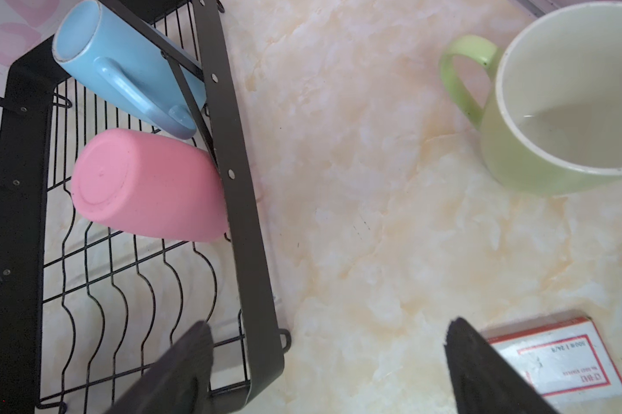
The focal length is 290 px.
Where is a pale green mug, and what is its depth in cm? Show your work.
Location: (543, 167)
Edges: (561, 8), (611, 182)
Apparent span = √((611 − 561)² + (182 − 8)²) = 181 px
Physical span ≈ 8.3 cm
Depth = focal length × physical span / apparent span = 290 × 8.3 / 181 = 13.3 cm
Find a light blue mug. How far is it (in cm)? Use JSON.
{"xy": [127, 63], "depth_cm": 23.7}
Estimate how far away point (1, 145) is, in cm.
33.9
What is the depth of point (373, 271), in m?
0.246
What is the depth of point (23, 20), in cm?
41.3
